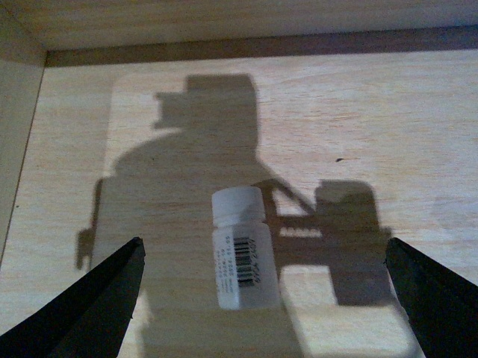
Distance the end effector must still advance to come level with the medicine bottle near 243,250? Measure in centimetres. 2.4
